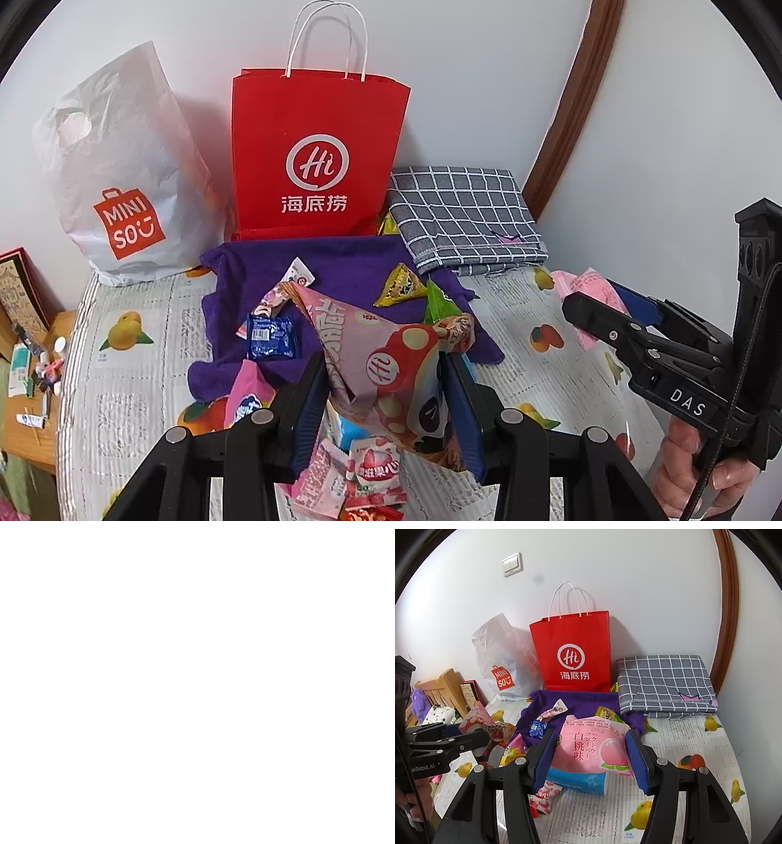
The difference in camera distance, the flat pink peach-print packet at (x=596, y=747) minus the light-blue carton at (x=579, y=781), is -5.4 inches.
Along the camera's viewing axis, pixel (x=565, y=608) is 17.2 inches out.
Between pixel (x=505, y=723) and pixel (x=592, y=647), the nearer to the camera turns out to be pixel (x=505, y=723).
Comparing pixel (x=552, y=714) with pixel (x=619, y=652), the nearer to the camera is pixel (x=552, y=714).
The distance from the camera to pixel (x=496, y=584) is 14.8 inches.
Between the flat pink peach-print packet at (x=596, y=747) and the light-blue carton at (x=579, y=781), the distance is 7.2 inches.
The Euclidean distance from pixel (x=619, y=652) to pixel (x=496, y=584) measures 22.5 inches.
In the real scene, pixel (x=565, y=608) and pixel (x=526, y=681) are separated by 11.3 inches, point to point.
